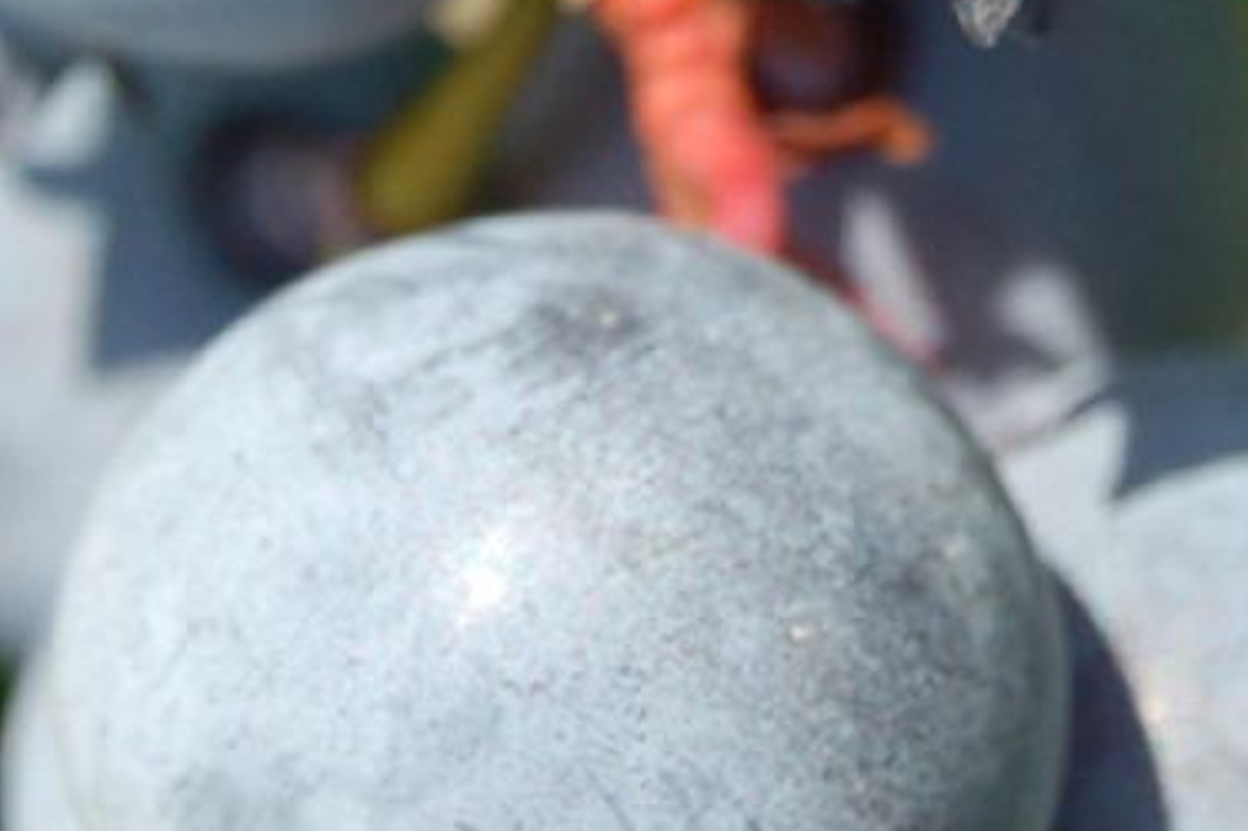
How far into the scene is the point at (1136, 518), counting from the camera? roughly 11.2 centimeters
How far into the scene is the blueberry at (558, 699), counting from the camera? roughly 9.8 centimeters
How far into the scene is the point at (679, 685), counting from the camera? roughly 9.8 centimeters
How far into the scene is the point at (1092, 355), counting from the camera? roughly 11.7 centimeters
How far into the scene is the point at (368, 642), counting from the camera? roughly 9.9 centimeters
